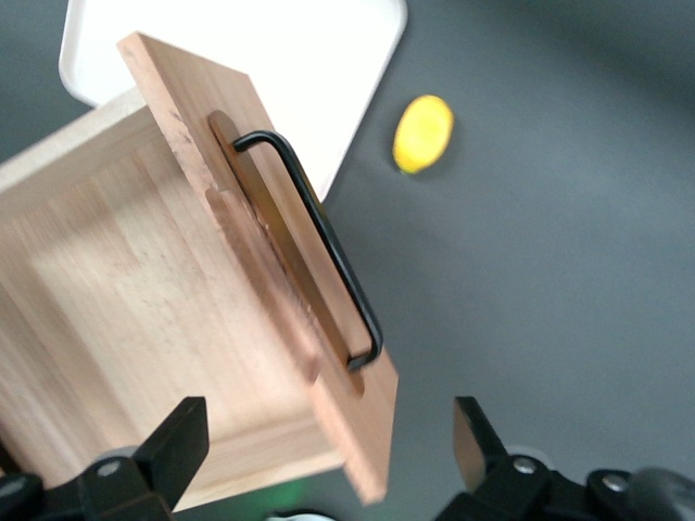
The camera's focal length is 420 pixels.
Operator: Could you tell me the width of the yellow lemon at (424, 132)? [centimeters] Leave out the unit.
Robot: 5.6
